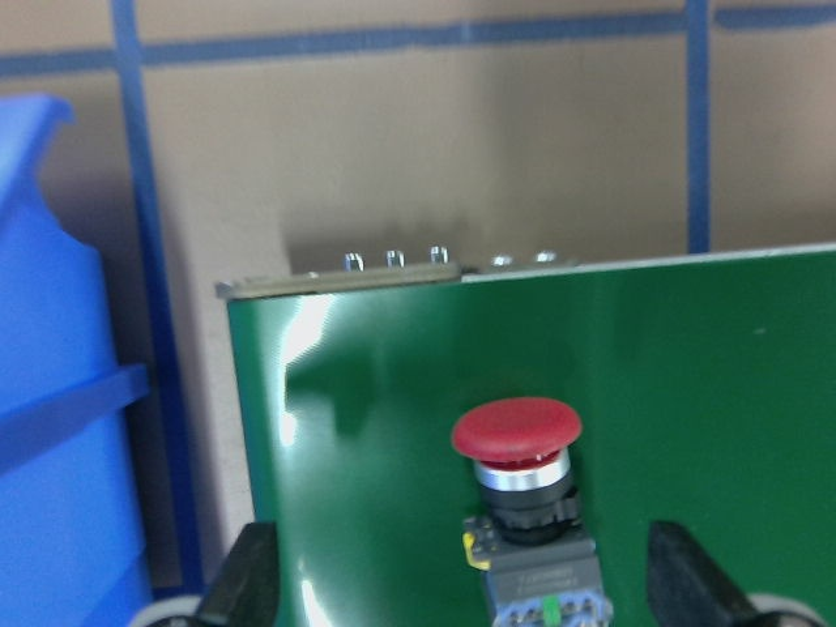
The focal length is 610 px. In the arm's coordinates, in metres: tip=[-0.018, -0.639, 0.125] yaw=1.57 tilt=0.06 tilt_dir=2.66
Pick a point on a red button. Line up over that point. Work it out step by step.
Red button: pixel (524, 430)
Where the gripper would land: (454, 473)
Offset right in the picture ≈ 0.022 m
Offset up in the picture ≈ 0.016 m
Picture right, in the arm's axes = (cos(yaw), sin(yaw)) = (cos(1.57), sin(1.57)) = (0.001, 1.000)
Picture up, in the arm's axes = (-sin(yaw), cos(yaw)) = (-1.000, 0.001)
Move = offset right · picture right + offset up · picture up = 0.022 · (0.001, 1.000) + 0.016 · (-1.000, 0.001) = (-0.016, 0.022) m
Goal = tip + move = (-0.018, -0.639) + (-0.016, 0.022) = (-0.034, -0.617) m
Distance to move = √((-0.016)² + 0.022²) = 0.027 m
Already lined up (within 0.02 m)? 0.027 ≥ 0.02, so no
